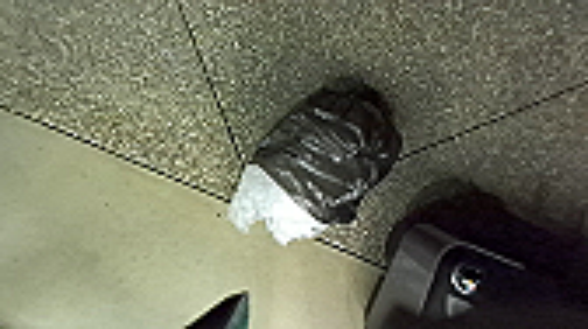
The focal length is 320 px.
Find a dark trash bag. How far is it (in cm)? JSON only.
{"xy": [327, 152], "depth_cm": 64.0}
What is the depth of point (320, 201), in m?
0.631
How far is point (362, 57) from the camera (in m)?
0.836
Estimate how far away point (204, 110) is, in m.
0.876
